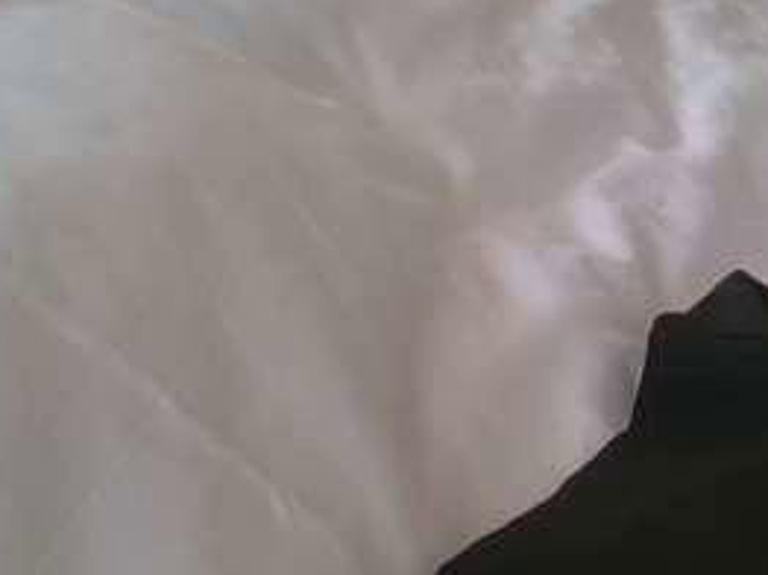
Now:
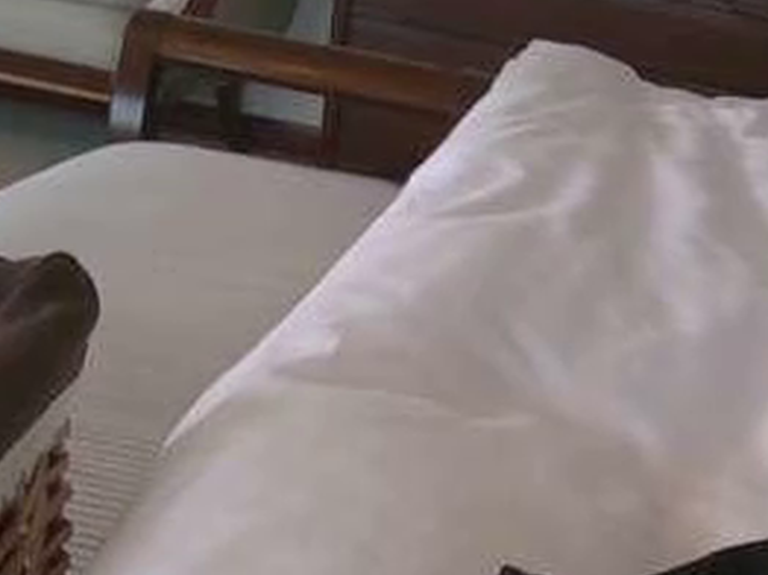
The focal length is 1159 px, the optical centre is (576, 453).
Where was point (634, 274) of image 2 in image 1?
[501, 29]
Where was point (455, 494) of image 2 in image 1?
[226, 119]
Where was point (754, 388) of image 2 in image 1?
[582, 155]
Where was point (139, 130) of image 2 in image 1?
out of view
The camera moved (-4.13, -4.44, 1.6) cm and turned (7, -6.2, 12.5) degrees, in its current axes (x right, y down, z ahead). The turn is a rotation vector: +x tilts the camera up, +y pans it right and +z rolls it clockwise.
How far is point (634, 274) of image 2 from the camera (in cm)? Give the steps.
In image 1: (501, 29)
Lens distortion: small
Corrected for the turn = (501, 29) rotated by (-7, 6.2, -12.5) degrees = (555, 196)
Parallax in x = 555 − 634 = -79 px
Pixels from centre = 555 − 576 = -21 px
Depth = (focal length × move right − pixels from centre × move ahead) / parallax = (1159 × (-4.13) − (-21) × 1.6) / (-79) = (-4786.67 − (-33.6)) / (-79) = -4753.07 / (-79) = 60.2 cm
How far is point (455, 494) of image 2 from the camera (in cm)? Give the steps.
In image 1: (226, 119)
Lens distortion: small
Corrected for the turn = (226, 119) rotated by (-7, 6.2, -12.5) degrees = (319, 339)
Parallax in y = 339 − 494 = -155 px
Pixels from centre = 339 − 453 = -114 px
Depth = (focal length × move down − pixels from centre × move ahead) / parallax = (1159 × (-4.44) − (-114) × 1.6) / (-155) = (-5145.96 − (-182.4)) / (-155) = -4963.56 / (-155) = 32.0 cm
